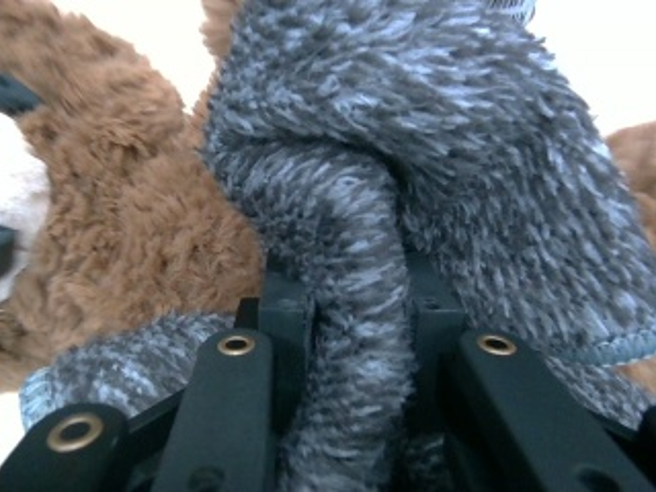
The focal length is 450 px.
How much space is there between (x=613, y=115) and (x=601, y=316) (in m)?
0.247

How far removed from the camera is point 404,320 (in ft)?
0.255

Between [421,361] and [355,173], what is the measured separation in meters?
0.035

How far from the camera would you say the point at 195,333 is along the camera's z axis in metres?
0.105

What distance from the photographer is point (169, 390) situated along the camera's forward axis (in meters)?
0.086

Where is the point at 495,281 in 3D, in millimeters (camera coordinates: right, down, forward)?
(33, 7, 90)

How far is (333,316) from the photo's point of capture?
0.078 meters

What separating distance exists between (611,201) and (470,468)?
0.053 metres

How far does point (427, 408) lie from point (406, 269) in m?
0.026

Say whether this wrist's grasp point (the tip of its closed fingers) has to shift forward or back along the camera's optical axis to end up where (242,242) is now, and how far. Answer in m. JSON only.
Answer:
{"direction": "forward", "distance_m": 0.048}

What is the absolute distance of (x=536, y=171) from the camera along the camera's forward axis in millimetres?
81

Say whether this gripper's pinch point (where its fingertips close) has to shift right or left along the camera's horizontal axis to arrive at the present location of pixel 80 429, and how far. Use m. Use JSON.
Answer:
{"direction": "left", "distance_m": 0.035}

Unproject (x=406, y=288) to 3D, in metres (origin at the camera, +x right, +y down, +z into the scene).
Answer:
(0.014, 0.007, 0.080)

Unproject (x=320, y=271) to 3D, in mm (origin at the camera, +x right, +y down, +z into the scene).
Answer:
(-1, 5, 80)

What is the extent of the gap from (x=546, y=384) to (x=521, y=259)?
2.9 cm

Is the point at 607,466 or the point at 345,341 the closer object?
the point at 607,466

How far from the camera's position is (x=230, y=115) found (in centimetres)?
8.1

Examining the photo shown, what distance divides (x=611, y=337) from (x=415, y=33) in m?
0.066

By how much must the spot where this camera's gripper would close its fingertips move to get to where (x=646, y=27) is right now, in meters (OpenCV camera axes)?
(0.215, -0.155, 0.203)

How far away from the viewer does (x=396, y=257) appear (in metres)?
0.079

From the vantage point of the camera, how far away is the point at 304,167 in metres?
0.078

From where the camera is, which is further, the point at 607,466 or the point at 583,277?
the point at 583,277

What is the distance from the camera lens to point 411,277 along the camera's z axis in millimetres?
85

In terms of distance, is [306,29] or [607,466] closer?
[607,466]

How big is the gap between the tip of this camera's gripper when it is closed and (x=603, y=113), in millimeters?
251
